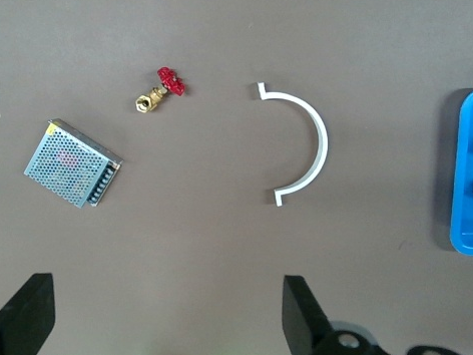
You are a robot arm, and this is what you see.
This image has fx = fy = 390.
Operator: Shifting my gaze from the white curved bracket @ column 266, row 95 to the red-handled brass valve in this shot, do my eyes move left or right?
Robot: Left.
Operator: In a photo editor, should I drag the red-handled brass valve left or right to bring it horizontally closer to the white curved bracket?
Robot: Right.
